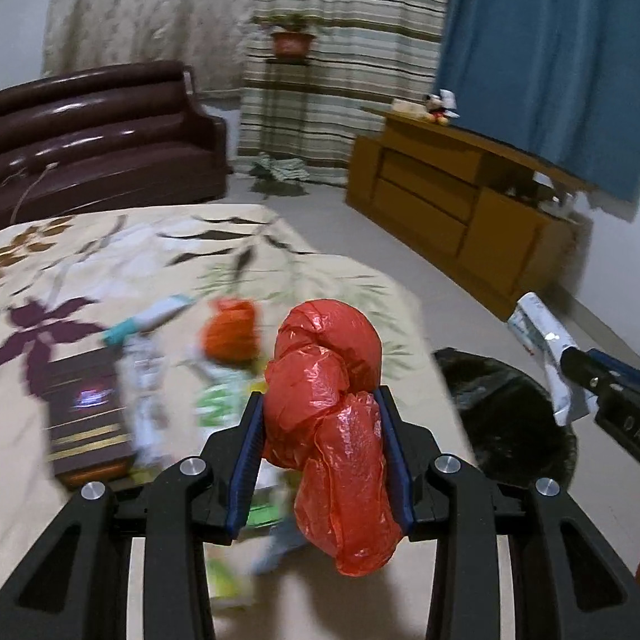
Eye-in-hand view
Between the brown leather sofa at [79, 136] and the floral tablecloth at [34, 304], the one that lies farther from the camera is the brown leather sofa.
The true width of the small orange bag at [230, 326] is 4.1 centimeters.
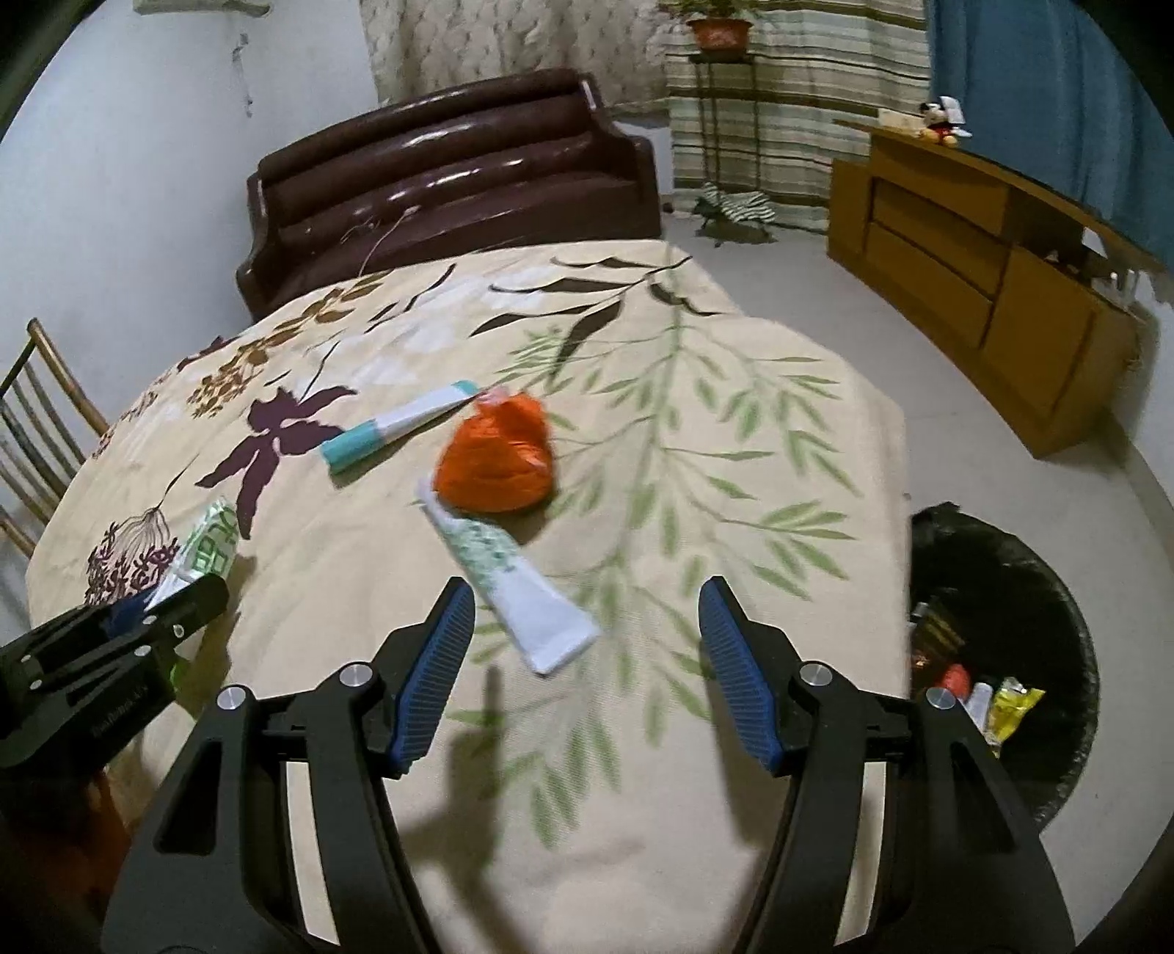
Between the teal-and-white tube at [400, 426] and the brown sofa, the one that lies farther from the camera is the brown sofa.
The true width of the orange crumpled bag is 4.3 centimeters.
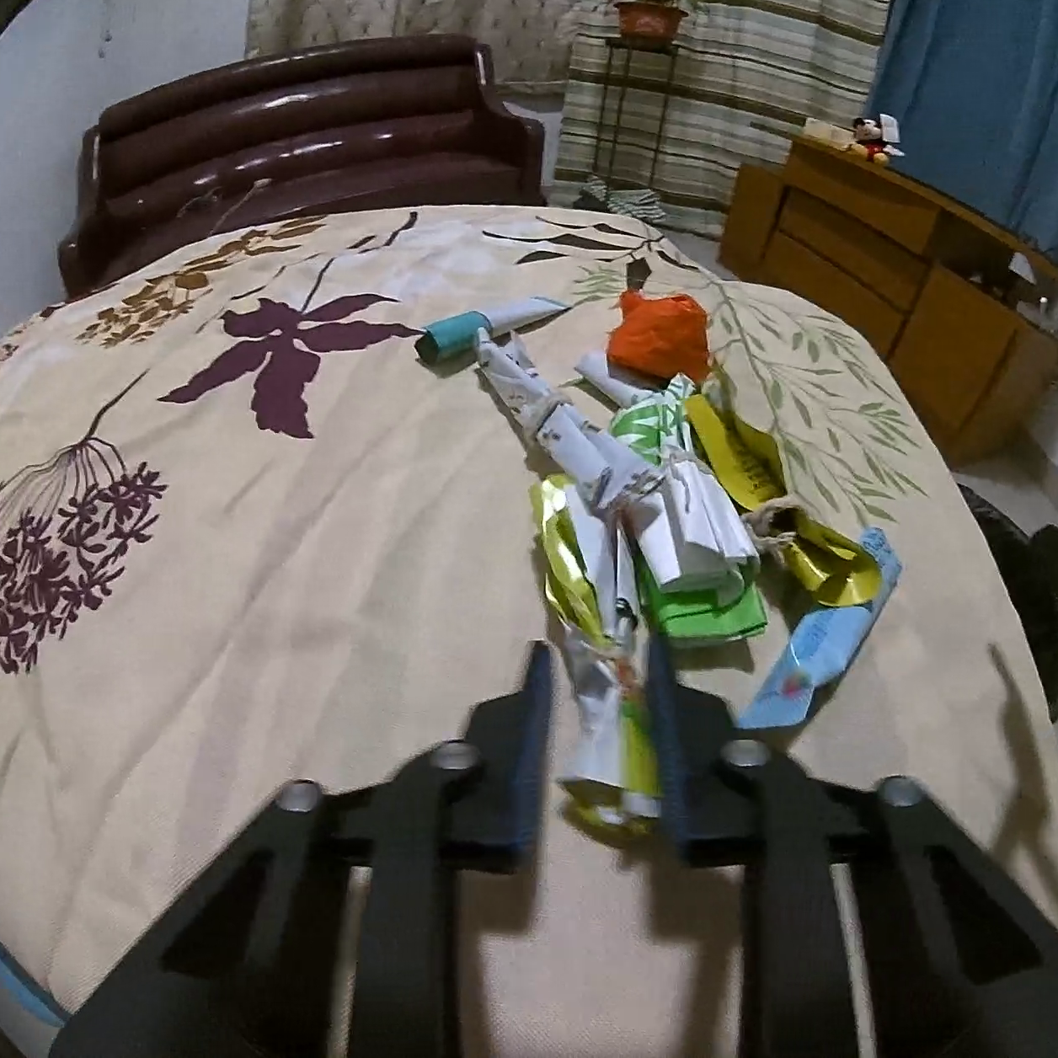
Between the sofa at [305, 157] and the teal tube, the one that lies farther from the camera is the sofa.
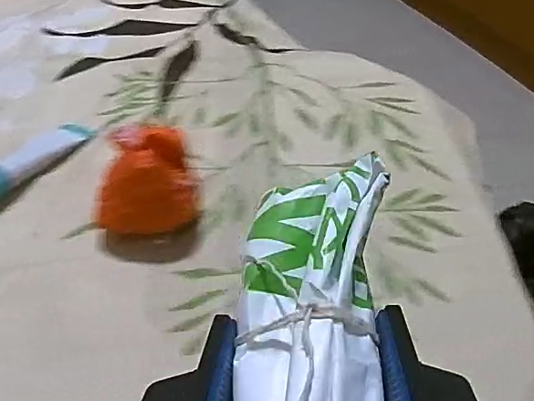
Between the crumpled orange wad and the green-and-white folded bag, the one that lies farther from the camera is the crumpled orange wad.
